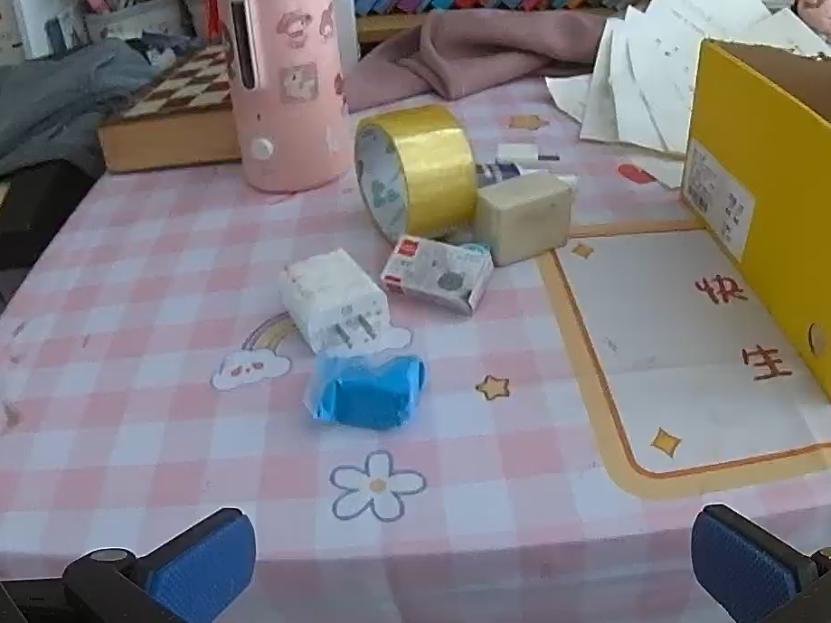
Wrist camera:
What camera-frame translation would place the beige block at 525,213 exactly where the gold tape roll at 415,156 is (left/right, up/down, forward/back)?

left: 2.4 inches / up: 1.1 inches / back: 0.9 inches

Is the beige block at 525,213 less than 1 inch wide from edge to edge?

no

